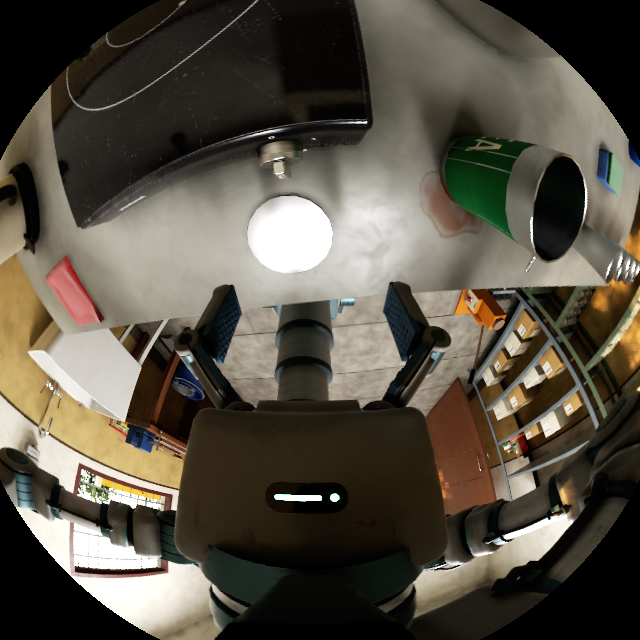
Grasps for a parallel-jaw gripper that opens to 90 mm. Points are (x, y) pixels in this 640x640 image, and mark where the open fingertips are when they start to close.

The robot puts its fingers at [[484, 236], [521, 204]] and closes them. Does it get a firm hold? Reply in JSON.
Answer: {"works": true}

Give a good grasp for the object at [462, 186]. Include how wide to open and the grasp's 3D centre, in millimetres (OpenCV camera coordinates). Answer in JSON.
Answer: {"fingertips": [[499, 236], [534, 134]], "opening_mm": 90, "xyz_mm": [139, -94, 81]}

